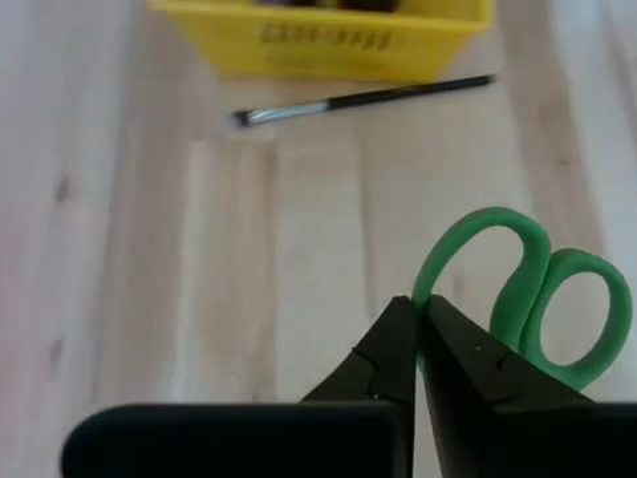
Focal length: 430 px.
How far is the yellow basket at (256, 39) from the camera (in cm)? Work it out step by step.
Physical span ≈ 13.3 cm
Edges: (191, 41), (466, 41)
Apparent span = 466 − 191 = 275 px
Depth = focal length × physical span / apparent span = 430 × 13.3 / 275 = 20.8 cm
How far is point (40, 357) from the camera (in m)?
0.185
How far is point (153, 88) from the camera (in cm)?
23.1
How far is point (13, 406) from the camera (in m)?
0.178
